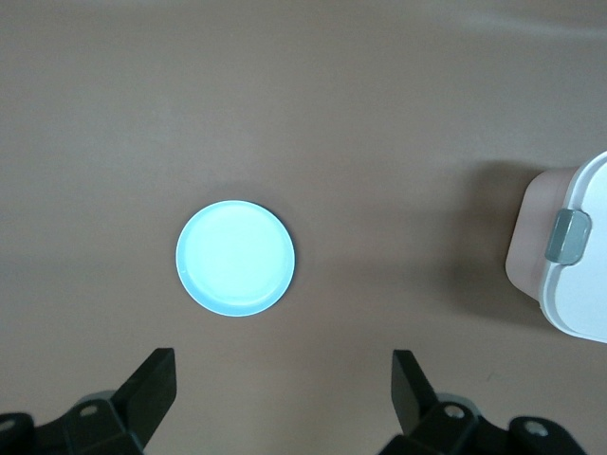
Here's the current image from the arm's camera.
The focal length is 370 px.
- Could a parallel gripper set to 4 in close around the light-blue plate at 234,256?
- No.
